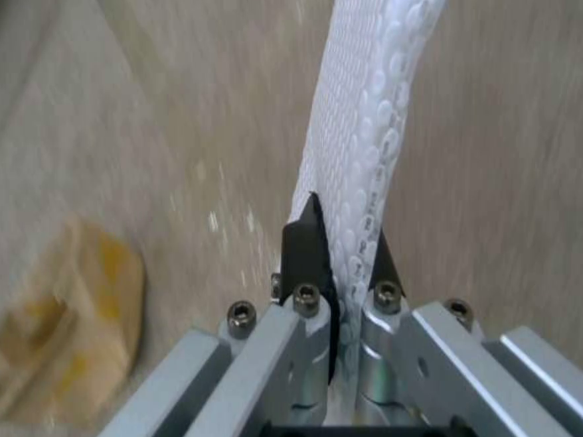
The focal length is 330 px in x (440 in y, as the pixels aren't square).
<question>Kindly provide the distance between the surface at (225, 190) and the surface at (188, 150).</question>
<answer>about 2.6 inches</answer>
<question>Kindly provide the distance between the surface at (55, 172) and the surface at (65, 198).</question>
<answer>about 2.4 inches</answer>
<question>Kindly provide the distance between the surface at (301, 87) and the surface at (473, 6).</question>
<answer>about 4.7 inches</answer>
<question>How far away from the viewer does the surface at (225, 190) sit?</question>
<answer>about 10.8 inches</answer>
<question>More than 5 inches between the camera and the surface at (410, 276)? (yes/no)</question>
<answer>yes</answer>
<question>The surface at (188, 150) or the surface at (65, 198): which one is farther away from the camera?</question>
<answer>the surface at (65, 198)</answer>
